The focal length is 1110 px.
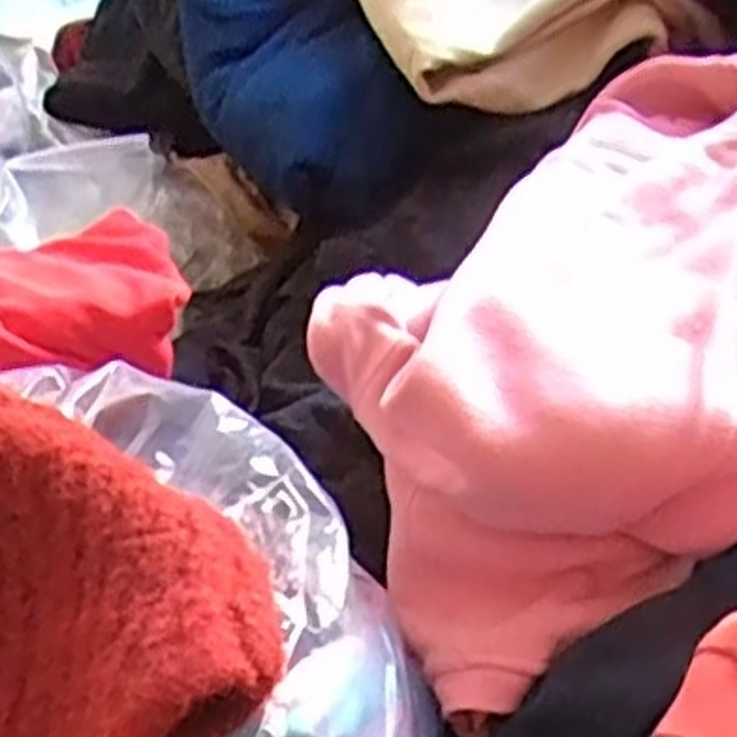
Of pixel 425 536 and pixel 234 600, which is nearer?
pixel 234 600

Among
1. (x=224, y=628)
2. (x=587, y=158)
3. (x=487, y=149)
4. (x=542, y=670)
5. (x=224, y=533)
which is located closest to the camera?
(x=224, y=628)

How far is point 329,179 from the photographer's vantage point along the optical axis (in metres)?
0.673

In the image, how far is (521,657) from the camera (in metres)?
0.515

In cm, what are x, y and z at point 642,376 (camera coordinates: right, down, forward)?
(11.7, 0.4, 47.1)

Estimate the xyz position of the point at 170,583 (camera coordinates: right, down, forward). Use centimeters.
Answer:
(-6.7, 7.3, 37.2)

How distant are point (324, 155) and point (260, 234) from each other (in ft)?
0.454

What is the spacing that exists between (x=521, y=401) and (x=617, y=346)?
50 millimetres

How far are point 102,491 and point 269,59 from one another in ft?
1.304

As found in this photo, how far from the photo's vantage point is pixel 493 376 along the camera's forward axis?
0.474 m

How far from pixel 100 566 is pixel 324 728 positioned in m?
0.101

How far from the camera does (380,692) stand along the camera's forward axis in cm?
44.4

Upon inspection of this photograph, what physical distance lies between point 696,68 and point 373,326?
240 mm

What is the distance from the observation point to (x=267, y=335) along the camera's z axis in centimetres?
73.1

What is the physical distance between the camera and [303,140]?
68.4cm

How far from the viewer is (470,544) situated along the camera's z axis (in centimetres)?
54.9

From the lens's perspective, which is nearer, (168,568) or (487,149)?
(168,568)

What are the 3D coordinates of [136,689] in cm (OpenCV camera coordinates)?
(-7.3, 10.1, 34.5)

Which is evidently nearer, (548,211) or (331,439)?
(548,211)

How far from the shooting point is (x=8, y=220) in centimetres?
73.1

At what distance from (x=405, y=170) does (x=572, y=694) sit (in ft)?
1.065

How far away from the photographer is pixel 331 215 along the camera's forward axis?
0.664 meters

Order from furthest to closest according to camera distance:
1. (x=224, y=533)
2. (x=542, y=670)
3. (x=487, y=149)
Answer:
1. (x=487, y=149)
2. (x=542, y=670)
3. (x=224, y=533)
